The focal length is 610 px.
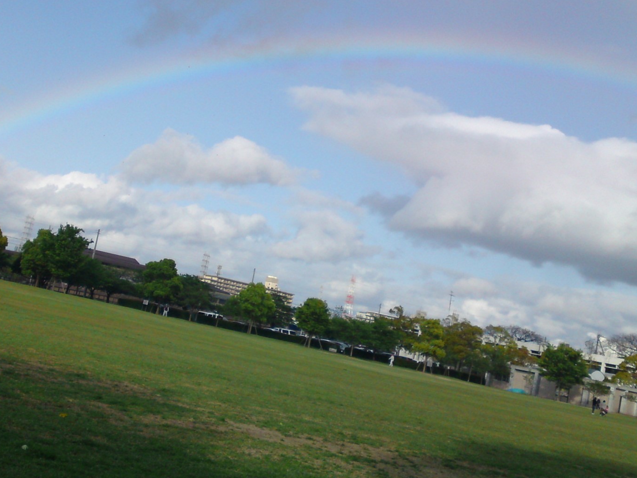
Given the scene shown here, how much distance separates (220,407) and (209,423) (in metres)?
2.51

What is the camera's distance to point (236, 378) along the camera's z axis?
77.0 ft

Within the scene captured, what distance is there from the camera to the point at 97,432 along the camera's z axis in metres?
10.2

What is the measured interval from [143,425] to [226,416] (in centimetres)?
329

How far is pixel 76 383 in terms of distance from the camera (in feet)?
47.5

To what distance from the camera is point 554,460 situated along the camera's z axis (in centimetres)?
1866

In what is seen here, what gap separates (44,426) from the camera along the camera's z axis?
31.9 feet

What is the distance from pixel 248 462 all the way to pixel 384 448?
5542 millimetres

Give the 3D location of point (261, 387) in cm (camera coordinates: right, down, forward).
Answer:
(-211, 553, 2255)

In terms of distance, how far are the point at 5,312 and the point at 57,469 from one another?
25.6 meters

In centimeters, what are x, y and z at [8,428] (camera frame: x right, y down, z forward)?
(-463, 284, 905)

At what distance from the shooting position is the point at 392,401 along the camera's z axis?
29.0m

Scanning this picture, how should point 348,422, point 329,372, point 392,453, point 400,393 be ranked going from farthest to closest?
point 329,372, point 400,393, point 348,422, point 392,453

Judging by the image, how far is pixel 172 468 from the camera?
9046 mm

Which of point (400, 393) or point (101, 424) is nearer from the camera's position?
point (101, 424)

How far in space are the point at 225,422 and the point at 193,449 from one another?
10.4ft

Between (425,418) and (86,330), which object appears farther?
(86,330)

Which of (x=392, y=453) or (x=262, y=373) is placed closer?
(x=392, y=453)

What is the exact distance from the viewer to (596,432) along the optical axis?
33.5 metres

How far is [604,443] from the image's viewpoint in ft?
89.4

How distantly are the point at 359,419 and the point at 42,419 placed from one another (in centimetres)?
1146

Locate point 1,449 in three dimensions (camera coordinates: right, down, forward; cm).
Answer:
(-415, 276, 793)

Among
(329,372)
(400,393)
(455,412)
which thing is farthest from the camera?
(329,372)
